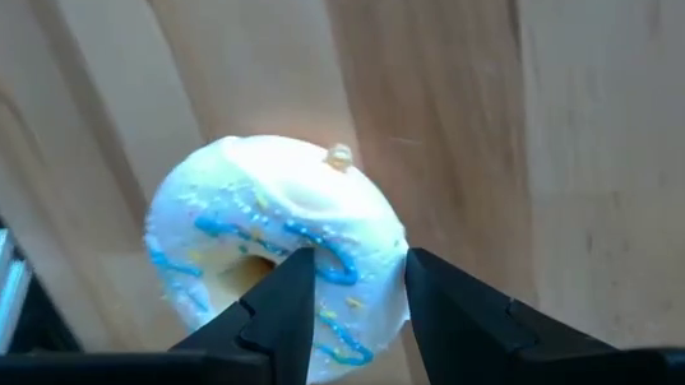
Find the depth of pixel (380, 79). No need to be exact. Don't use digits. eleven centimetres
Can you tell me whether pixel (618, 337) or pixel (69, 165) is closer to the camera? pixel (618, 337)
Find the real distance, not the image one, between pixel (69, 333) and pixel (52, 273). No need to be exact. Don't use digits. four centimetres
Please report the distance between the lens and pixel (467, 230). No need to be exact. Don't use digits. thirteen centimetres
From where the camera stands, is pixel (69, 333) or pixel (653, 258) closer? pixel (653, 258)
